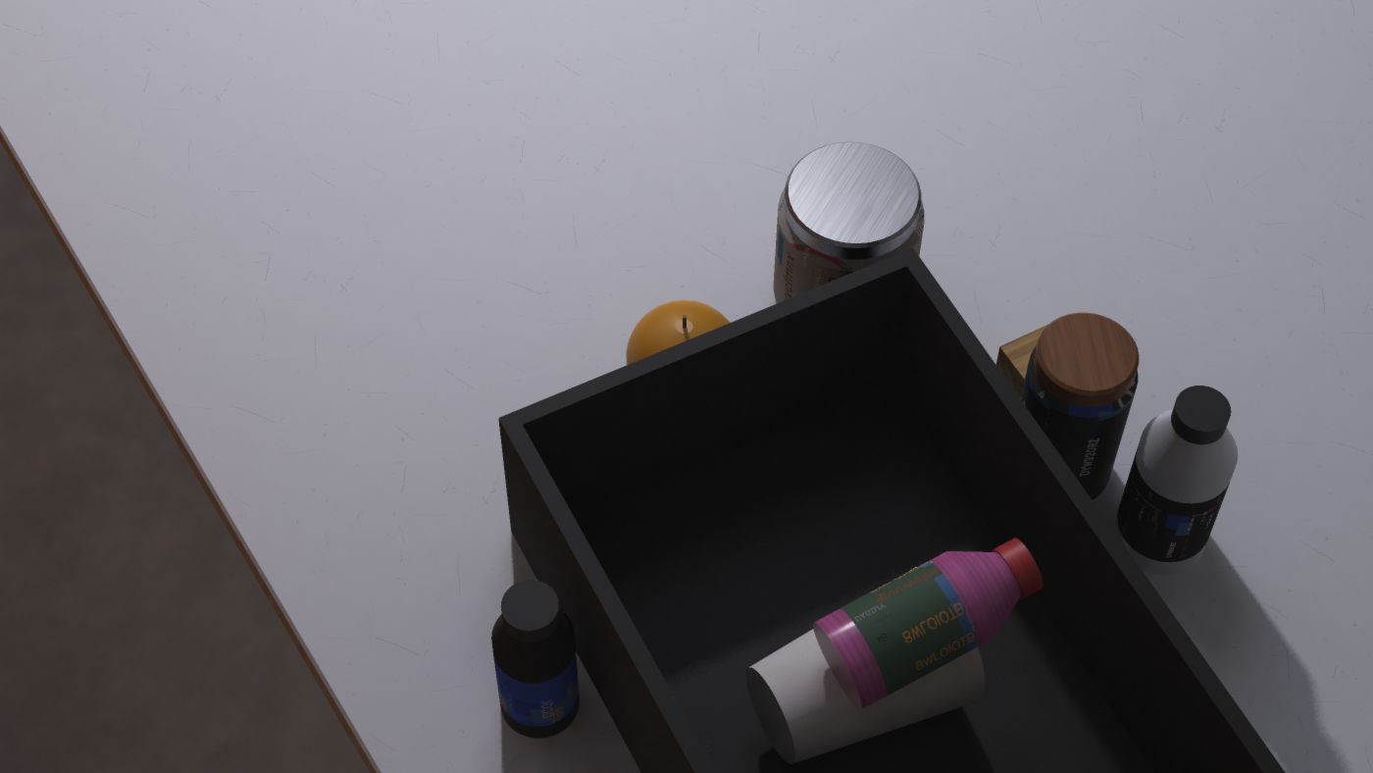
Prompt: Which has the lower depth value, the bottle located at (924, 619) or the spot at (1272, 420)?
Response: Looks like the bottle located at (924, 619).

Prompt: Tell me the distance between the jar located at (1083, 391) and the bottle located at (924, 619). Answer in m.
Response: About 0.17m.

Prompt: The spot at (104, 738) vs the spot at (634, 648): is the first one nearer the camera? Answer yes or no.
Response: No.

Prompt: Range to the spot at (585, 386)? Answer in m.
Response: Roughly 1.26m from the viewpoint.

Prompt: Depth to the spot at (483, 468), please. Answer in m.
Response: Estimated at 1.37m.

